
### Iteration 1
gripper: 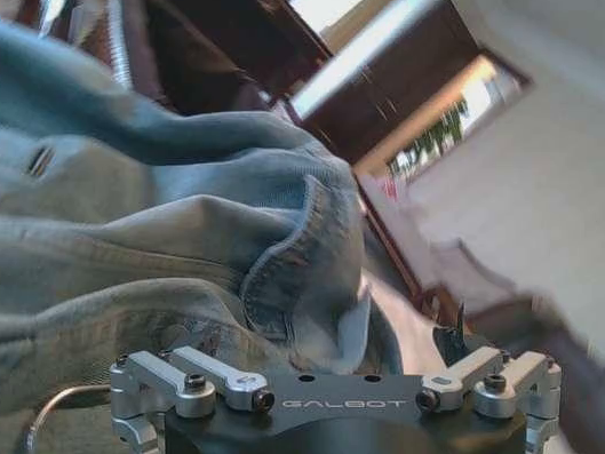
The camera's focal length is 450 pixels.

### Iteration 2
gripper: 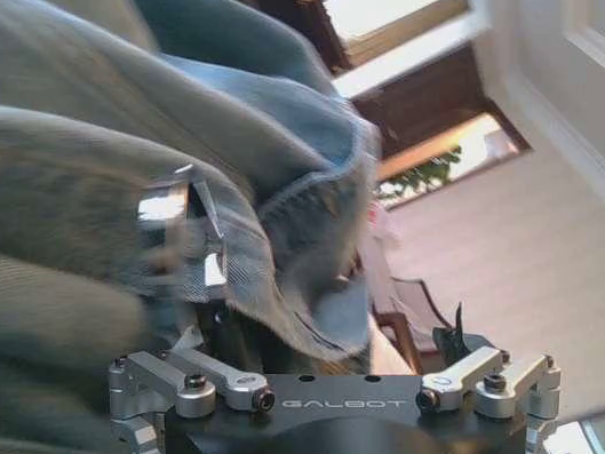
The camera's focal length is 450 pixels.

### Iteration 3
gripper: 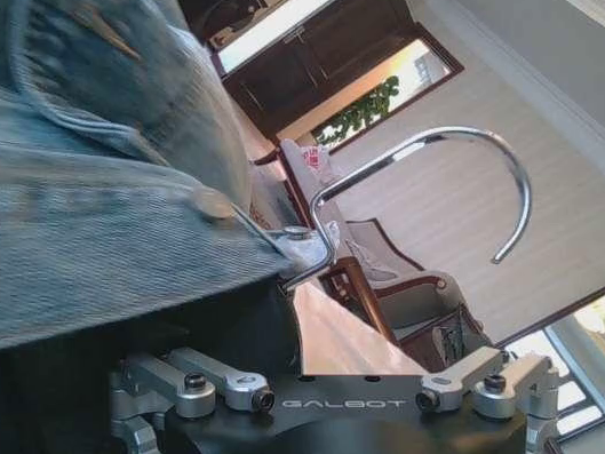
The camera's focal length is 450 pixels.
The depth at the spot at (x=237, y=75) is 4.4 metres.
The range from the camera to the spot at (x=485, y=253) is 3.4 metres.
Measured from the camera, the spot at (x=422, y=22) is 4.6 metres away.
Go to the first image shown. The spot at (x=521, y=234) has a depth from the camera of 3.6 metres.
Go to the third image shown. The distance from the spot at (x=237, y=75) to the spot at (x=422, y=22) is 2.0 metres.
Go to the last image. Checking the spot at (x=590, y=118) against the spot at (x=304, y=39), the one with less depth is the spot at (x=590, y=118).
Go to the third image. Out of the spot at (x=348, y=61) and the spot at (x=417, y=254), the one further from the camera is the spot at (x=348, y=61).
